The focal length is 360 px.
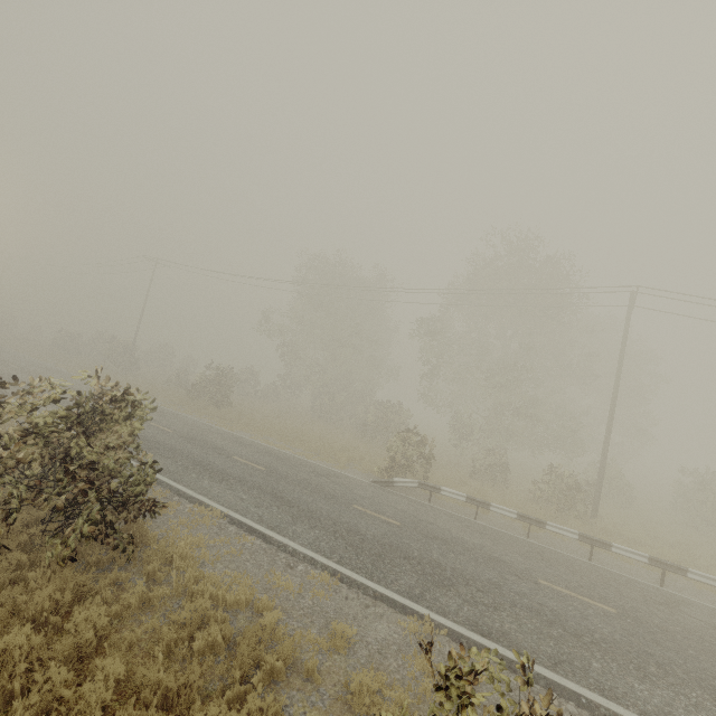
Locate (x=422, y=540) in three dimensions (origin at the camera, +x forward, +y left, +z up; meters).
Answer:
(10.77, -1.94, -5.50)

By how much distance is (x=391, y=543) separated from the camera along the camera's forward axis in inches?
402

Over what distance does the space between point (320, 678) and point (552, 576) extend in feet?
25.9

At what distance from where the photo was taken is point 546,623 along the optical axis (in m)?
7.92

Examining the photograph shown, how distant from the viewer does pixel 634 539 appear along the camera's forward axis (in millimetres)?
16203

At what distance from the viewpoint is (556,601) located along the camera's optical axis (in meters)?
8.91

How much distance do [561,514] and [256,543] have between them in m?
15.9

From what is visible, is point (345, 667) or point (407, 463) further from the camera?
point (407, 463)

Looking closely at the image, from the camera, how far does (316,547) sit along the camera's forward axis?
9227mm

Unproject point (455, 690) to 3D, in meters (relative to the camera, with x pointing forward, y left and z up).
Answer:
(3.25, -0.89, -3.02)

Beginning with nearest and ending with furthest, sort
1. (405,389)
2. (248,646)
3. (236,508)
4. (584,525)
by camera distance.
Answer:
1. (248,646)
2. (236,508)
3. (584,525)
4. (405,389)

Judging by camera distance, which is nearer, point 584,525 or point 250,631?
point 250,631

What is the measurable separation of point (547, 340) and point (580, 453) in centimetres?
880

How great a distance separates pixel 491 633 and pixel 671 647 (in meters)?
4.43

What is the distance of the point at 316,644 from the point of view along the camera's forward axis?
6.23m

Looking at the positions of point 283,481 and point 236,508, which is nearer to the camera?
point 236,508

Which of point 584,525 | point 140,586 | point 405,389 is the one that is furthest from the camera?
point 405,389

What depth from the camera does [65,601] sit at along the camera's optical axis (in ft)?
19.0

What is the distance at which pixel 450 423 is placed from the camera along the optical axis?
86.6ft

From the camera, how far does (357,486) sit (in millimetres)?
14969
